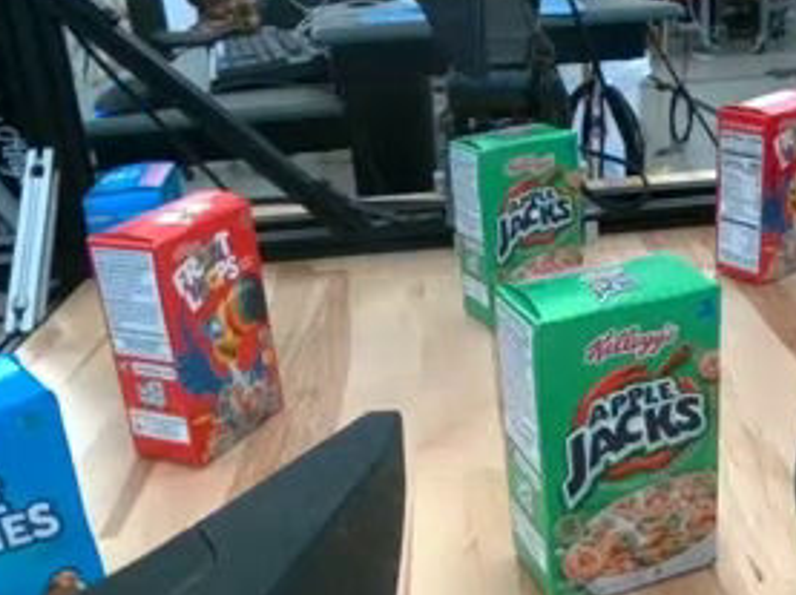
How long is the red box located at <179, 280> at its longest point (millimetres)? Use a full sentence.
Judging from the image, the red box located at <179, 280> is about 127 millimetres long.

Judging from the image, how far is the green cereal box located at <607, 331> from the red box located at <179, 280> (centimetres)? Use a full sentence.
Measured in 3D, the distance from the green cereal box located at <607, 331> to the red box located at <179, 280> is 22.8 centimetres.

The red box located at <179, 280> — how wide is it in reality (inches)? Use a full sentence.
Side to side, the width of the red box located at <179, 280> is about 2.9 inches.

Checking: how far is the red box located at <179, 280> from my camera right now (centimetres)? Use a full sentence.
The red box located at <179, 280> is at a depth of 44.0 centimetres.

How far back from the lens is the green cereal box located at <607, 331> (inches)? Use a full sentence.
The green cereal box located at <607, 331> sits 12.5 inches from the camera.

